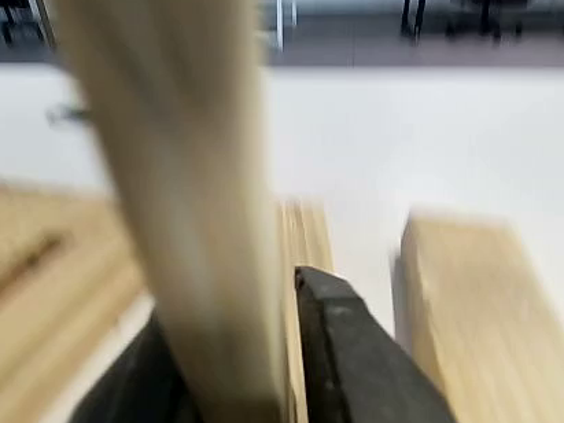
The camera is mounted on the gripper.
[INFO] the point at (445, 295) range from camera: 13.7 centimetres
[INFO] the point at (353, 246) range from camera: 19.6 centimetres
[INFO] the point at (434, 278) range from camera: 14.4 centimetres
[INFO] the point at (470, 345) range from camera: 12.1 centimetres
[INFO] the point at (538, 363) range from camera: 11.5 centimetres
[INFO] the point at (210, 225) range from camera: 5.3 centimetres
